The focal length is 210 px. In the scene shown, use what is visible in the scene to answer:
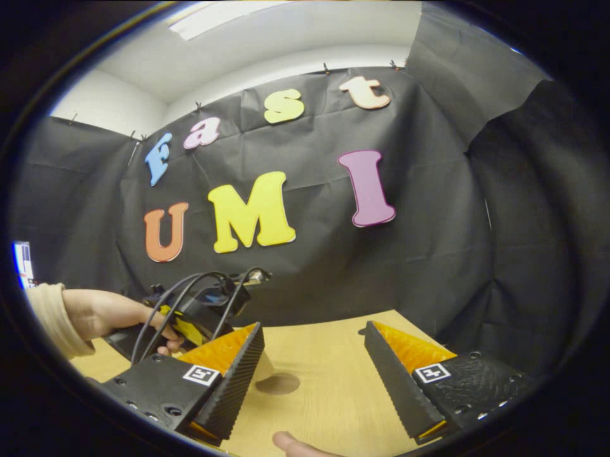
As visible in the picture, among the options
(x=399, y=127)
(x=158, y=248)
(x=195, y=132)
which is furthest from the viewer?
(x=195, y=132)

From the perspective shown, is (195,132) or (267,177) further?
(195,132)

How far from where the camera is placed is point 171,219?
87.0 cm

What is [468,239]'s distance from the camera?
0.553m

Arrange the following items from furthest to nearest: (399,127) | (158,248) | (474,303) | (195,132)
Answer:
(195,132), (158,248), (399,127), (474,303)

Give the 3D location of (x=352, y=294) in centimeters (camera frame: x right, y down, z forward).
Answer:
(16.9, 26.4, 67.1)

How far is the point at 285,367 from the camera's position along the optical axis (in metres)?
0.384

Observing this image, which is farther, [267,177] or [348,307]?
[267,177]

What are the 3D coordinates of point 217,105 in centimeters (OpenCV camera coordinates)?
(-58.3, -91.8, 100.2)

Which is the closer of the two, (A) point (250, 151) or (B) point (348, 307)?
(B) point (348, 307)

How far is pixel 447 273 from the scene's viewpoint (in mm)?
572

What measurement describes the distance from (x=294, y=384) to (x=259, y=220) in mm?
651

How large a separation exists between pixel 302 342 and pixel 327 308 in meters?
0.191

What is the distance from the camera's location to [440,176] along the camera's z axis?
61.9 centimetres

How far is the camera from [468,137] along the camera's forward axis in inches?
21.09

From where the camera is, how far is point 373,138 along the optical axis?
0.711 metres

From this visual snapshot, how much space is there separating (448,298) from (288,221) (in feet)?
2.270

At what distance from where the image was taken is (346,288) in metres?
0.676

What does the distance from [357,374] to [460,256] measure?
0.565 m

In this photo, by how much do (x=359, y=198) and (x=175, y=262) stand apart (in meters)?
0.868

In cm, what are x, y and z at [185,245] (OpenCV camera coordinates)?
(-55.6, 8.7, 82.0)

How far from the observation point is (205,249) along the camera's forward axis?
80.4cm

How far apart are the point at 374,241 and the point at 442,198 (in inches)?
12.60
